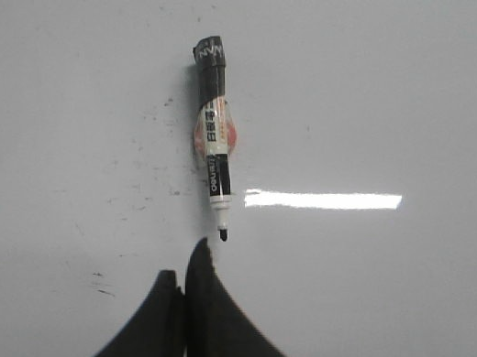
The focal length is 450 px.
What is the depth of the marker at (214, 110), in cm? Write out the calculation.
Physical size ≈ 11.6 cm
Edge pixels: (214, 36), (214, 210)
Size in pixels = 210 - 36 = 174 px
Distance = focal length · physical size / size in pixels = 450 · 11.6 / 174 = 30.0 cm
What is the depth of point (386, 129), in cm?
31.8
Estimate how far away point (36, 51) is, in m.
0.34
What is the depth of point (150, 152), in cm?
32.7
